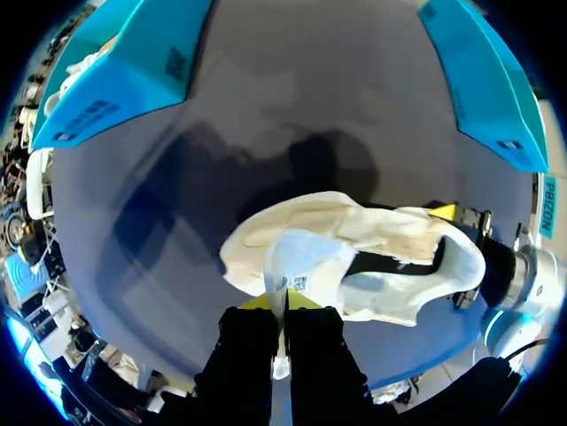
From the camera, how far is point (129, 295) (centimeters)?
Approximately 25.7 cm.
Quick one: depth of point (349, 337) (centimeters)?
Approximately 25.3 cm.
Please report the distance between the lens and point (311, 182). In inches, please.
Approximately 8.1 in.
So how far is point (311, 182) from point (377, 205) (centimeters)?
Approximately 8.7 cm.
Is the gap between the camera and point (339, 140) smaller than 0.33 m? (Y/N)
Y.
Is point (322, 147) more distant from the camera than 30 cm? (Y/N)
N.
